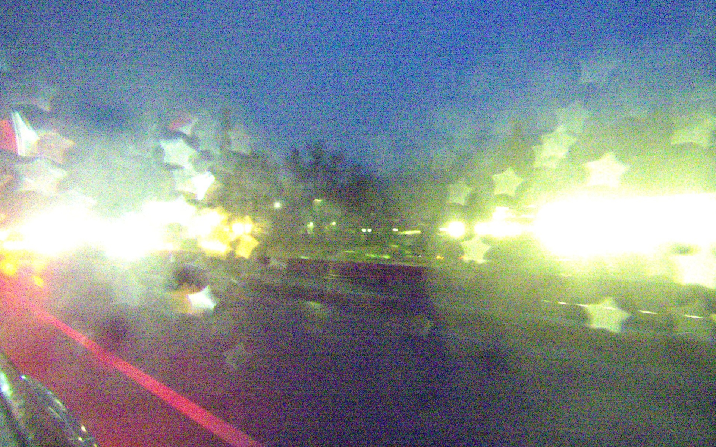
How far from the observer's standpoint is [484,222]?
43.8 m

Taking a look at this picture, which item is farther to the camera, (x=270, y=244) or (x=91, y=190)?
(x=91, y=190)

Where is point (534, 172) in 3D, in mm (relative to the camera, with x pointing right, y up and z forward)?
(19710, 5262, 40373)

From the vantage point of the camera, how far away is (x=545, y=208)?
39086 millimetres

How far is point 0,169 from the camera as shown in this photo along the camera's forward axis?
3.18m

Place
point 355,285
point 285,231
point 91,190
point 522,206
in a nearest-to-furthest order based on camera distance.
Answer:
point 355,285, point 522,206, point 285,231, point 91,190

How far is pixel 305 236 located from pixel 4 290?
137 ft

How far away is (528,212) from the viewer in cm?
3986

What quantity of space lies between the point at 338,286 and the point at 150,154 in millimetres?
17352

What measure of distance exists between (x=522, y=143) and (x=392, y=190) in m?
22.3

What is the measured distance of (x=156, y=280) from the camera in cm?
1164

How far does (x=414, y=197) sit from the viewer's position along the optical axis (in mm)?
52291

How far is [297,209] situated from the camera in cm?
7086

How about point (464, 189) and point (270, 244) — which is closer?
point (464, 189)

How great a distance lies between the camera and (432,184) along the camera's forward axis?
52.1m

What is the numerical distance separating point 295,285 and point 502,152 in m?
29.7

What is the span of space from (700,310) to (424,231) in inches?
1775

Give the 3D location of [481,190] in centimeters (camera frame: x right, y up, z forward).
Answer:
(1502, 366, 4340)

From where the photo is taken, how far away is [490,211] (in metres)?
42.5

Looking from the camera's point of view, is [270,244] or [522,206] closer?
[522,206]

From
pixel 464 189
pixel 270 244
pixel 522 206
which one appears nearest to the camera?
pixel 522 206

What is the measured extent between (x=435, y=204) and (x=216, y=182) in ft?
116

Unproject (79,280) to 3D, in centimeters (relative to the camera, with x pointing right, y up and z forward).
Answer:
(-845, -176, 1151)
